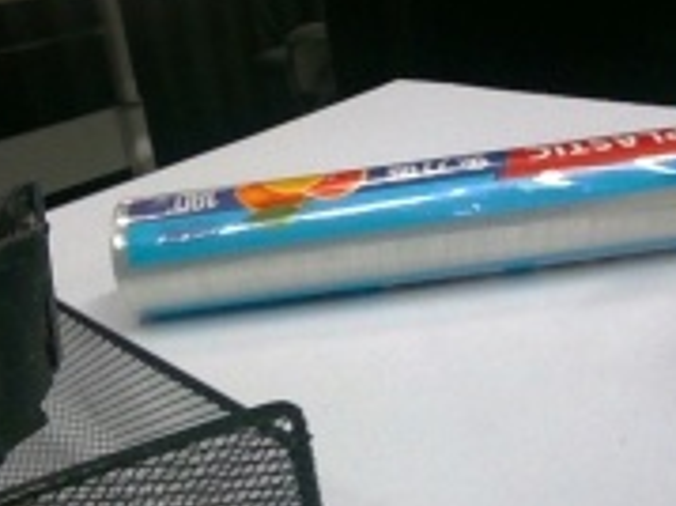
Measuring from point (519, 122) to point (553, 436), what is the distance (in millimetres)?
392

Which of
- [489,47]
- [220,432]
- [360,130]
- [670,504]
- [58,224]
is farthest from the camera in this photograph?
[489,47]

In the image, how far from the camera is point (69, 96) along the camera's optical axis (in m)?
1.929

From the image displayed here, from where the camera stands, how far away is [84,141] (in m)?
1.888

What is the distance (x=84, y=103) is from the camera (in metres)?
1.952

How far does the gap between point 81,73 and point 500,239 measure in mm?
1735

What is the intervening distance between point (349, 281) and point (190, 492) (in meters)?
0.218

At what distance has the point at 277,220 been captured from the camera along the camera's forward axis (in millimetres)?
387

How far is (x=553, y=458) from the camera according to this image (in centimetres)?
28.3

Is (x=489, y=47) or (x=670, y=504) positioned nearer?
(x=670, y=504)

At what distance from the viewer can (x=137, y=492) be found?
17.9 centimetres

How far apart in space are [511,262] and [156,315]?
179 millimetres

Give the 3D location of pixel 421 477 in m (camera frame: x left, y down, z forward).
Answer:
(-0.029, 0.076, 0.286)

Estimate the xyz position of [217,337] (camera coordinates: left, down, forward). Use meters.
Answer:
(0.057, 0.039, 0.396)

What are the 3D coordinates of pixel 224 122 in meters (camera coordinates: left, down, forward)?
(0.295, -0.343, 2.141)

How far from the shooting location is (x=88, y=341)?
284 mm

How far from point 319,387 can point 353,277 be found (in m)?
0.069

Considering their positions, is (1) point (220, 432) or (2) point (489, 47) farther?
(2) point (489, 47)

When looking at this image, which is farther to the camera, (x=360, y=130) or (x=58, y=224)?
(x=360, y=130)

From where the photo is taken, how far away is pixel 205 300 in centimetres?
40.2

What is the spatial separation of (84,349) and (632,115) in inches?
18.93

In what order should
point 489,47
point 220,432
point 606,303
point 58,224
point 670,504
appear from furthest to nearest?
point 489,47
point 58,224
point 606,303
point 670,504
point 220,432

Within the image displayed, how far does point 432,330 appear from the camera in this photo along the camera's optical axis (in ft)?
1.222
